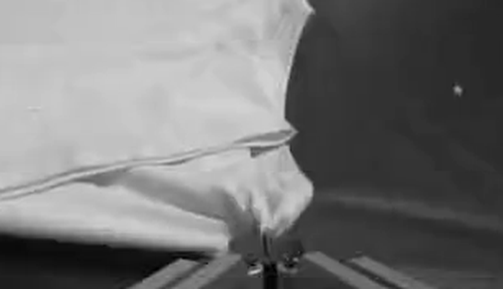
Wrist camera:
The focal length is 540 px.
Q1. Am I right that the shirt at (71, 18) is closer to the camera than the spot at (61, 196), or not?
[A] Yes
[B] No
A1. [B] No

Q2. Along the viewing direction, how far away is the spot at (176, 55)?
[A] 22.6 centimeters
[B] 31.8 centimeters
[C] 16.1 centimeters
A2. [B] 31.8 centimeters

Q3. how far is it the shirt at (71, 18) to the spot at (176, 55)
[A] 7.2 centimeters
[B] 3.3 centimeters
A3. [A] 7.2 centimeters

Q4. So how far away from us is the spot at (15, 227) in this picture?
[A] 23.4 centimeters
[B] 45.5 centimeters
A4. [A] 23.4 centimeters

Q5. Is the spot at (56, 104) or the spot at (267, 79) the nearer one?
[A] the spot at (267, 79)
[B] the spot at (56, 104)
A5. [B] the spot at (56, 104)

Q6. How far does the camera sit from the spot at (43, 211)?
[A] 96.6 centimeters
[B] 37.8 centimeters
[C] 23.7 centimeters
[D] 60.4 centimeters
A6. [C] 23.7 centimeters

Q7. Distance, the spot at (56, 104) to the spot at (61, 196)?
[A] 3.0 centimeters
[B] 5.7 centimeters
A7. [B] 5.7 centimeters

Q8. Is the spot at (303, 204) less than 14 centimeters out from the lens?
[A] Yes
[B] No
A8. [B] No

